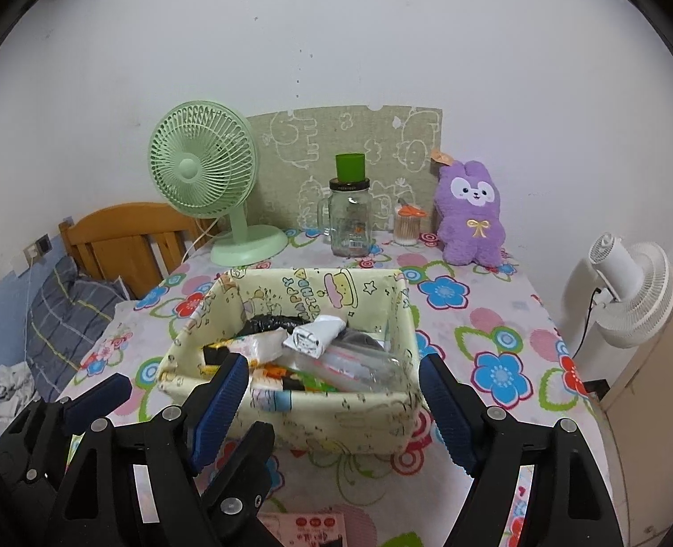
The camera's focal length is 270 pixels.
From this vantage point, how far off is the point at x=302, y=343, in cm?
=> 21.4
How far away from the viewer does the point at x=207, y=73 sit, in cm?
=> 47.0
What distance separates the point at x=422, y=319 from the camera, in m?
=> 0.351
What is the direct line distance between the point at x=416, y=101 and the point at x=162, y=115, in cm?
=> 63.2
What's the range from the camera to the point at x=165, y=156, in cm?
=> 36.9
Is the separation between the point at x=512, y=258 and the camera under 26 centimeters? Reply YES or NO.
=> NO.
